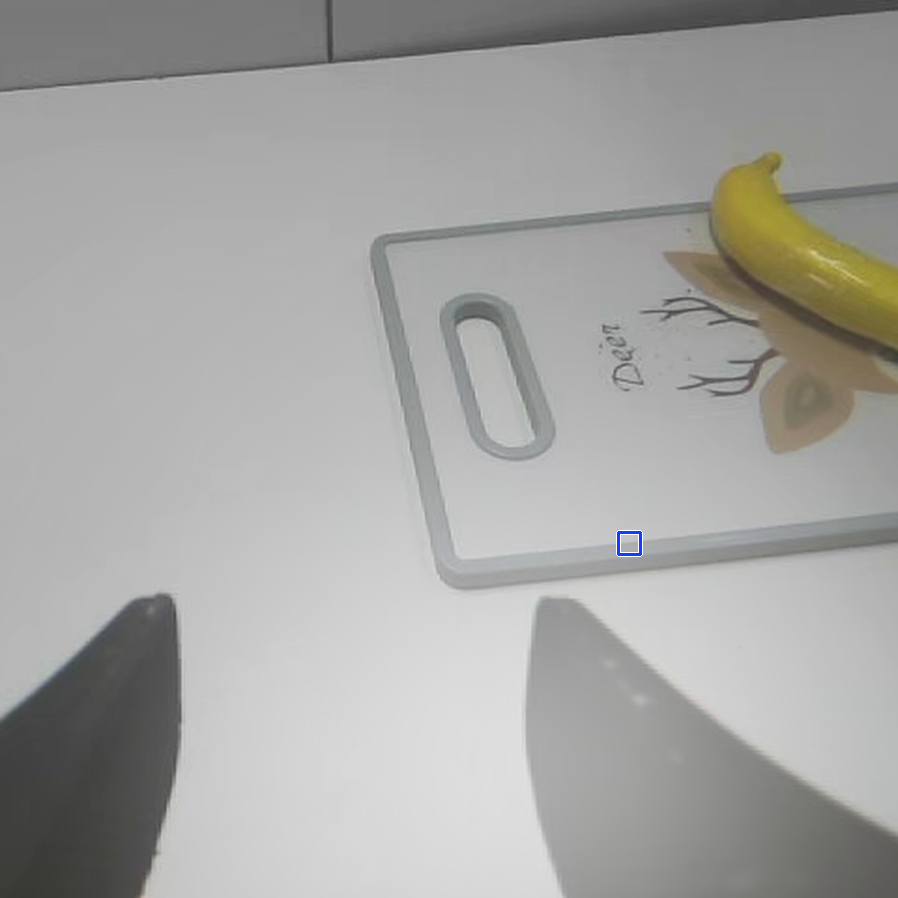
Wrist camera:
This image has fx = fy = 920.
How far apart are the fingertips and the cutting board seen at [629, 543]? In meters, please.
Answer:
0.295 meters away.
